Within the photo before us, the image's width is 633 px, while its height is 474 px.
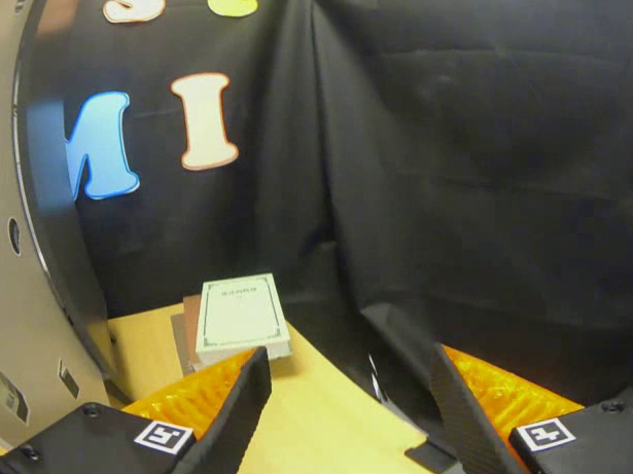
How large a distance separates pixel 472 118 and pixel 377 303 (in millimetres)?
636

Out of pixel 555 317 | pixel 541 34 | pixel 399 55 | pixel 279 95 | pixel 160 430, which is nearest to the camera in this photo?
pixel 160 430

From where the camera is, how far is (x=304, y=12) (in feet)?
2.84

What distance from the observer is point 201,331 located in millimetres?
592

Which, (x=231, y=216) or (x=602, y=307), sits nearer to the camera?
(x=602, y=307)

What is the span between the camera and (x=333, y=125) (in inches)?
35.00

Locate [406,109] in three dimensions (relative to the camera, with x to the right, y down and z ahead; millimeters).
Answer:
(231, -379, 783)

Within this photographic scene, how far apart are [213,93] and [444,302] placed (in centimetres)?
93.6

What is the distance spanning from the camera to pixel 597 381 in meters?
0.56

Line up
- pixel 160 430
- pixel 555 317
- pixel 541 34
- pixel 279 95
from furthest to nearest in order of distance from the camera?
pixel 279 95, pixel 555 317, pixel 541 34, pixel 160 430

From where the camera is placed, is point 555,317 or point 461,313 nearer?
point 555,317

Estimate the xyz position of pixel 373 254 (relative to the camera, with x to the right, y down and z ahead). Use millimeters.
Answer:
(161, 58, 930)

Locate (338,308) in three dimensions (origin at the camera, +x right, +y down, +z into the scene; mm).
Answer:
(69, 273, 1073)

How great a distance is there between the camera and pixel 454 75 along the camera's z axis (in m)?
0.67

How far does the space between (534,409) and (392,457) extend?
48.1 cm

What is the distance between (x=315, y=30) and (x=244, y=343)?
3.315 feet

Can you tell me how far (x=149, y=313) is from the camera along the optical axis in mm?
839

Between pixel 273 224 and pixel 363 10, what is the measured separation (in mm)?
810

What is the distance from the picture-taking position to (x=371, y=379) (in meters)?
1.24

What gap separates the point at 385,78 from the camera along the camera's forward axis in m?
0.80

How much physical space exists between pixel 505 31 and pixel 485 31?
0.05 metres

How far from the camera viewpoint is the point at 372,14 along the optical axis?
29.75 inches

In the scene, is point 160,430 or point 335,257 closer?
point 160,430
